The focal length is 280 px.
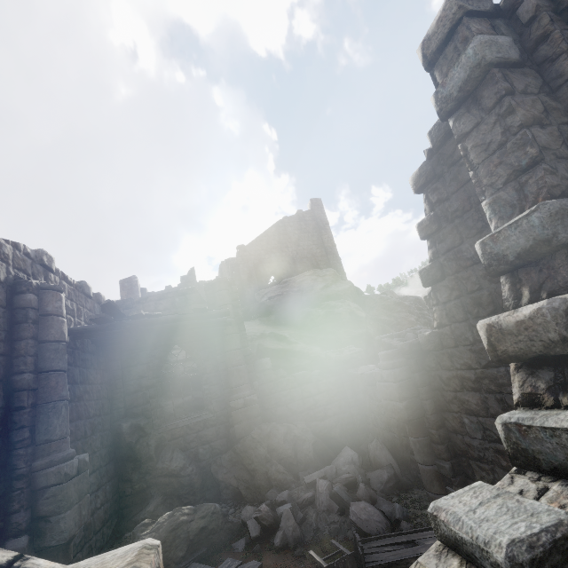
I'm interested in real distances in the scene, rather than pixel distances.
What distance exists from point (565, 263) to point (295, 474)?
30.7ft

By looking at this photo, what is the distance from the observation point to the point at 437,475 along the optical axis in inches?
265

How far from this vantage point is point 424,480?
22.7 feet

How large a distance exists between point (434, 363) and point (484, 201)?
14.4 ft

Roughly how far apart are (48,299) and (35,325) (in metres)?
0.64

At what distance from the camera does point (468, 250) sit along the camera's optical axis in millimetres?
5449

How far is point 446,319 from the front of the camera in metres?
6.21

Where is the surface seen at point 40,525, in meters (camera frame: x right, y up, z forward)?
(-4.25, -4.22, 4.96)

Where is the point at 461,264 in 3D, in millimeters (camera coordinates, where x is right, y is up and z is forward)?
(3527, 396, 5629)

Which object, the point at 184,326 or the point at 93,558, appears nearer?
the point at 93,558

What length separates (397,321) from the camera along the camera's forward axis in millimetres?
19438

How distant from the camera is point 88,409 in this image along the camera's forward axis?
8211mm

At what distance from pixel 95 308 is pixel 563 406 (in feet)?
38.7

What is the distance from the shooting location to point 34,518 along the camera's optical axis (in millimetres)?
4969

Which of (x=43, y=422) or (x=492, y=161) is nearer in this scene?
(x=492, y=161)

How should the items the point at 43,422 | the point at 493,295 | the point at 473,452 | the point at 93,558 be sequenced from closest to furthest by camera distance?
1. the point at 93,558
2. the point at 493,295
3. the point at 43,422
4. the point at 473,452

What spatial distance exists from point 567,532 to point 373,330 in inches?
642

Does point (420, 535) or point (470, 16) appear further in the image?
point (420, 535)

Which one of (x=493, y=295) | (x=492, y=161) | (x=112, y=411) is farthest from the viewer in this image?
(x=112, y=411)

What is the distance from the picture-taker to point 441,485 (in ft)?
21.9

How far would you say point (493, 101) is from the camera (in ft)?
11.7

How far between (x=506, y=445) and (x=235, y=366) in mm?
9081

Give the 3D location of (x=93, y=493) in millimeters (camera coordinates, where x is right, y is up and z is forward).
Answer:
(-5119, -5644, 7637)
